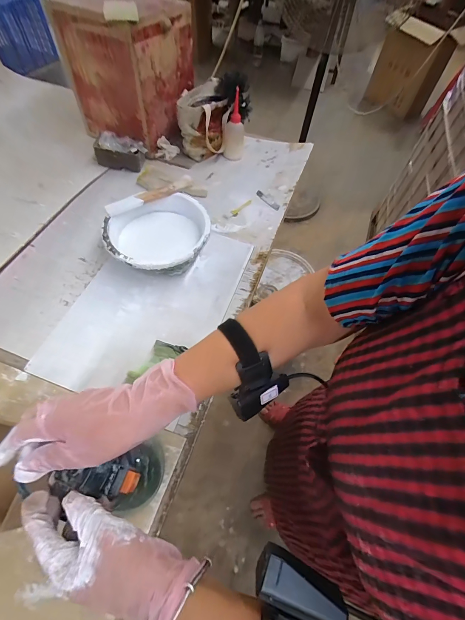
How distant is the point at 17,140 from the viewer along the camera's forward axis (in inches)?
34.03

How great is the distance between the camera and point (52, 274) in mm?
648

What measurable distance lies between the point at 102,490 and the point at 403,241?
0.336 meters

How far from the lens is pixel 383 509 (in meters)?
0.193

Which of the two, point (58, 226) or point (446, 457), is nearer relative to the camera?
point (446, 457)

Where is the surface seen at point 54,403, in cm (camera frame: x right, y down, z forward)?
(-17.2, 9.0, 28.1)

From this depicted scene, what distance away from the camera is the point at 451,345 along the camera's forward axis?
180 mm

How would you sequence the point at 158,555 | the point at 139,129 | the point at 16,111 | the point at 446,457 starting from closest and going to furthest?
the point at 446,457, the point at 158,555, the point at 139,129, the point at 16,111

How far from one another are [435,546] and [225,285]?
21.19 inches

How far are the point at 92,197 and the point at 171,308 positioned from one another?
409 millimetres

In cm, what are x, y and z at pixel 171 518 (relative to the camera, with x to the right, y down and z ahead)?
(-20.5, 70.2, 97.8)

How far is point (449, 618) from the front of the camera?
0.524 ft

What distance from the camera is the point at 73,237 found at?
2.316 ft

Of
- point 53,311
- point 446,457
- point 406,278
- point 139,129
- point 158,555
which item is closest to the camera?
point 446,457

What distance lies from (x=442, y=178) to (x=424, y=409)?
3.744 ft

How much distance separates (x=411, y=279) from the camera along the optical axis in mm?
214

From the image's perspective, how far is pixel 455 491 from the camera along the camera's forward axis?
0.503 ft

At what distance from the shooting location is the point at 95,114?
0.858 meters

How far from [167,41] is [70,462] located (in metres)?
0.935

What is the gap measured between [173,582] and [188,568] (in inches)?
0.78

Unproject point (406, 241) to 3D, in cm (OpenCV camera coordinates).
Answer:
(12.9, -5.1, 21.6)

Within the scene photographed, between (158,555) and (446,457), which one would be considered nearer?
(446,457)

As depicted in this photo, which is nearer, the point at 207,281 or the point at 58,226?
the point at 207,281
